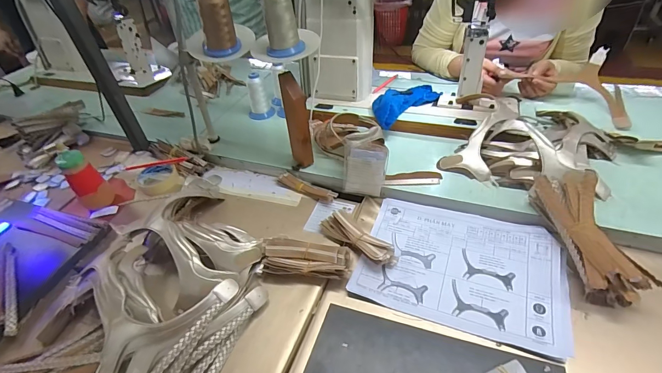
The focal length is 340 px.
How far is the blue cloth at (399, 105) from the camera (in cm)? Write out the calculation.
Opposite edges: (375, 119), (430, 85)
Physical span ≈ 16.0 cm
Span in the image = sqrt((430 - 375)^2 + (119 - 85)^2) = 65 px
Depth = focal length * physical span / span in the image = 340 * 16.0 / 65 = 83.7 cm
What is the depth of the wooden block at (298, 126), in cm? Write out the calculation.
Opposite edges: (289, 71), (306, 167)
Physical span ≈ 19.5 cm
Span in the image = sqrt((306 - 289)^2 + (167 - 71)^2) = 97 px
Depth = focal length * physical span / span in the image = 340 * 19.5 / 97 = 68.4 cm
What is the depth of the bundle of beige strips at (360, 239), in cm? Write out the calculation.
Opposite edges: (321, 221), (395, 261)
Physical span ≈ 14.5 cm
Span in the image = sqrt((395 - 321)^2 + (261 - 221)^2) = 84 px
Depth = focal length * physical span / span in the image = 340 * 14.5 / 84 = 58.7 cm
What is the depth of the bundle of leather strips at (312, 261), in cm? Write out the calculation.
Opposite edges: (263, 254), (353, 262)
Physical span ≈ 14.6 cm
Span in the image = sqrt((353 - 263)^2 + (262 - 254)^2) = 90 px
Depth = focal length * physical span / span in the image = 340 * 14.6 / 90 = 55.2 cm
